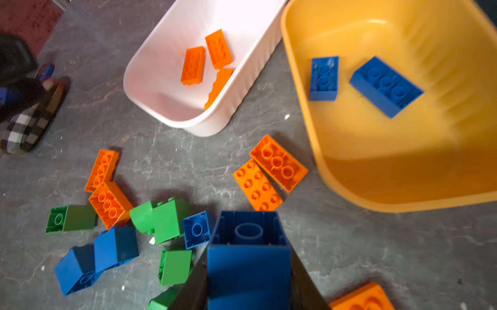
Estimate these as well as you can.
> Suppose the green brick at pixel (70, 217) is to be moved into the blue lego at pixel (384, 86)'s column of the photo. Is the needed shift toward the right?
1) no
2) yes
2
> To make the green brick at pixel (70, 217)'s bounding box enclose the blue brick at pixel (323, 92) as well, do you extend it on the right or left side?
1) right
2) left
1
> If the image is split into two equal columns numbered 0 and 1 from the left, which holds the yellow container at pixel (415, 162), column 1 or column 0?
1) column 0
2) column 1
2
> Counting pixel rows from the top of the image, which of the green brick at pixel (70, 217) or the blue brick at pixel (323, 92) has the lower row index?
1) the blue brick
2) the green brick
1
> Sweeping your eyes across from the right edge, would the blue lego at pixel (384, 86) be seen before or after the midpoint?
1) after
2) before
2
